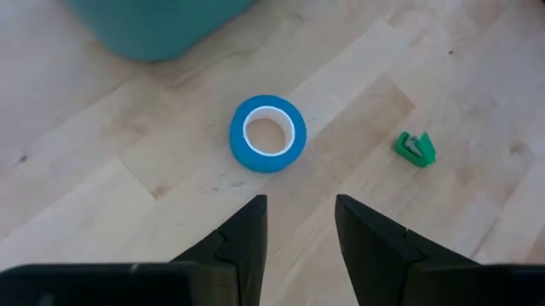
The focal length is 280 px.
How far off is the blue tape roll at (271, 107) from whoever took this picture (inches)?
8.9
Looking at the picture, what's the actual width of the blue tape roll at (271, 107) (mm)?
62
